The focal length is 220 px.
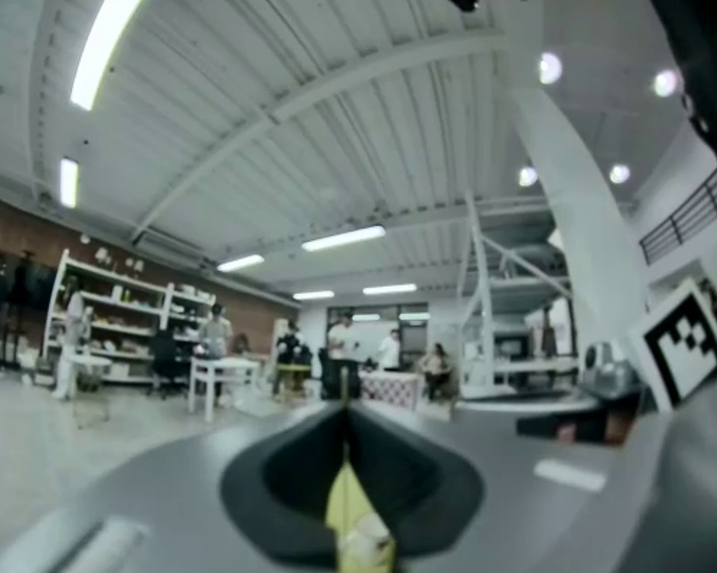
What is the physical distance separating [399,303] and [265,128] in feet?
15.237

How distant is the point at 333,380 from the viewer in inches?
86.34

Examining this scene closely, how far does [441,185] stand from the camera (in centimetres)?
224.8

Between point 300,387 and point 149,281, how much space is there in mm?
3426

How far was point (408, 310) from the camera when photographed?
208.14 inches

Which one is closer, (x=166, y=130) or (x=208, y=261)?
(x=166, y=130)

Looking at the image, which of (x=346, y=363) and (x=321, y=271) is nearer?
(x=346, y=363)

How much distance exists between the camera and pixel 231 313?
14.766ft

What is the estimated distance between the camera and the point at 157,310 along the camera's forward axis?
285.1 centimetres

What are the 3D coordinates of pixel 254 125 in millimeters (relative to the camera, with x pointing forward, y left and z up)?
(1338, 769, 1239)

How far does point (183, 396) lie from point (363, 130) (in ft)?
14.122

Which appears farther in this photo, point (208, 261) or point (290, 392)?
point (208, 261)

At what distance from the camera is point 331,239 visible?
2.774 m

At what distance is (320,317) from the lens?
561.3cm

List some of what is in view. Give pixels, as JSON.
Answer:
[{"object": "cup", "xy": [366, 546]}]

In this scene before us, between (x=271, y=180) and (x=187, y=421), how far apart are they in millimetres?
2981

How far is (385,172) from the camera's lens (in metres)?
2.119

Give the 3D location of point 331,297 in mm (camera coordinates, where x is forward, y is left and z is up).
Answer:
(5678, 701, -285)
